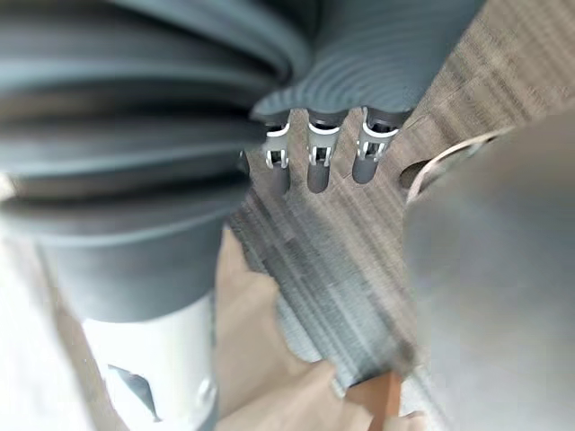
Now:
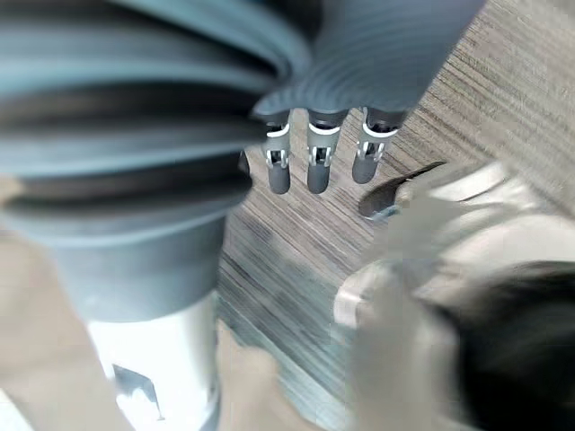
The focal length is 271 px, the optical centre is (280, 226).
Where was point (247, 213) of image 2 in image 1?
hidden
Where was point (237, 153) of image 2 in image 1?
on the gripper
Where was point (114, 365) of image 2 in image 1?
on the gripper
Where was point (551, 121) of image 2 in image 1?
out of view
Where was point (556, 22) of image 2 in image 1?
out of view
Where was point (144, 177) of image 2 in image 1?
on the gripper
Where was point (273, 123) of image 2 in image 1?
on the gripper
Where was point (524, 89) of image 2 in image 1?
out of view
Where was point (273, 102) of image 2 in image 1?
on the gripper
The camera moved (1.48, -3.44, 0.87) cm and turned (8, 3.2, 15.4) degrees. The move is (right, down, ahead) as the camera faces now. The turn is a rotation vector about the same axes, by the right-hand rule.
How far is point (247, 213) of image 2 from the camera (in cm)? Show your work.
Match in image 1: hidden, so can't triangulate
Depth ≈ 62.0 cm
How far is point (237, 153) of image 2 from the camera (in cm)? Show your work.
Match in image 1: it moves with the camera, so can't triangulate
Depth ≈ 6.5 cm
